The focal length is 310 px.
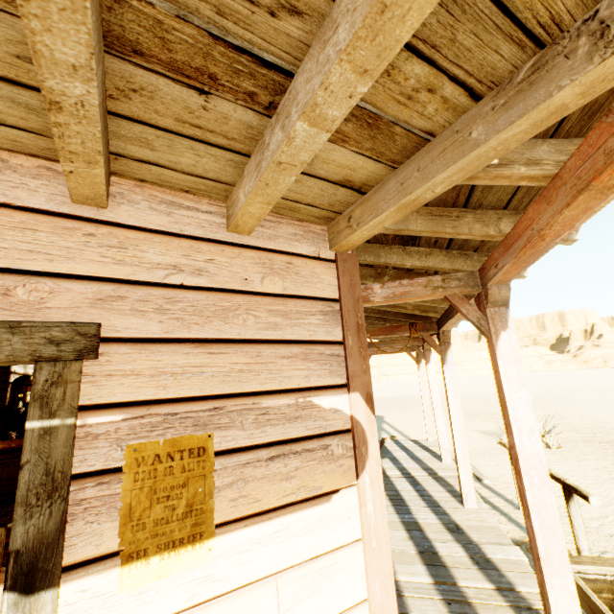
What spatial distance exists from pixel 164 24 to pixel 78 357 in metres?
1.16

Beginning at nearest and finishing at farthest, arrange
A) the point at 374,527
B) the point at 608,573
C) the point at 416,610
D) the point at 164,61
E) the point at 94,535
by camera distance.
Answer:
the point at 164,61 < the point at 94,535 < the point at 374,527 < the point at 416,610 < the point at 608,573

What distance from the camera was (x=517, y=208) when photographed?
1.99m

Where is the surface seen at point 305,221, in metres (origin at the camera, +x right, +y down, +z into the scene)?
(-0.01, -0.55, 1.98)

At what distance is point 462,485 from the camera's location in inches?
179

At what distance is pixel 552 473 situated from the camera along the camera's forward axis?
157 inches

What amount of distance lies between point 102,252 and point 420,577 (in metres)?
3.94

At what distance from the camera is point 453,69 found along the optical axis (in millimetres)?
1051

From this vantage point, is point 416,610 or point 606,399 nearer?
point 416,610

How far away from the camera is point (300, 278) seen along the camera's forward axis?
6.10ft

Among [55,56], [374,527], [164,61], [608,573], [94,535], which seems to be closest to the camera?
[55,56]

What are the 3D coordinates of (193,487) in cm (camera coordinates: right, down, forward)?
(-49, 78, 132)

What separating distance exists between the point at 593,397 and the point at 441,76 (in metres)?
28.2

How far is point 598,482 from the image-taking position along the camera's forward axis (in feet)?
20.5

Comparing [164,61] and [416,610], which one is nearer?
[164,61]

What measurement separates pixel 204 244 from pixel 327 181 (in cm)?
72

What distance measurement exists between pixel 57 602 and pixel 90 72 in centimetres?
165

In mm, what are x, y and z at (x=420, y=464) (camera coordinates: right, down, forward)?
(2500, 3470, 6750)

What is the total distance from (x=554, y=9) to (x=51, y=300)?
197 cm

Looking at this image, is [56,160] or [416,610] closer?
[56,160]

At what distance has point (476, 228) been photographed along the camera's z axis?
6.75ft

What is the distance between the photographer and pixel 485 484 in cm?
650

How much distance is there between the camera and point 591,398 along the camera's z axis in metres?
20.3
